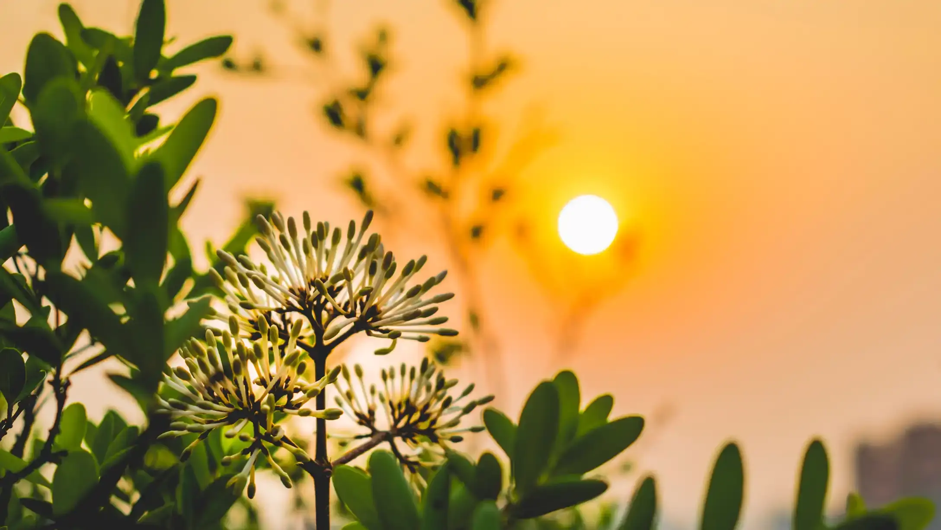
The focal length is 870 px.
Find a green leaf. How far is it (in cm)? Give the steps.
Position in the image: (147, 226)
Edges: (144, 284), (150, 162)
Apparent size = sqrt((150 - 144)^2 + (284 - 162)^2) = 122 px
Real size ≈ 4.5 cm
Distance from the camera = focal length * real size / apparent size = 870 * 4.5 / 122 = 32.1 cm
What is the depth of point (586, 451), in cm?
39.6
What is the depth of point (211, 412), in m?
0.417
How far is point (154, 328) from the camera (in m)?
0.312
